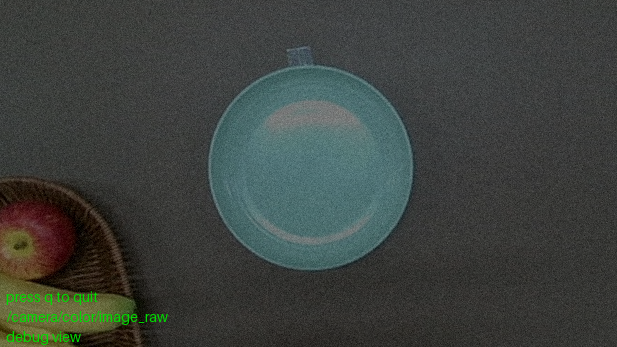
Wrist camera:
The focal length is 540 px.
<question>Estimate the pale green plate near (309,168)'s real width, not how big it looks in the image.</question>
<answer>199 millimeters</answer>
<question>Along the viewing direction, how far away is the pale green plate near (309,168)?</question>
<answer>543 millimeters</answer>
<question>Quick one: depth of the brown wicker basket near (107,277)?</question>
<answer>550 millimeters</answer>
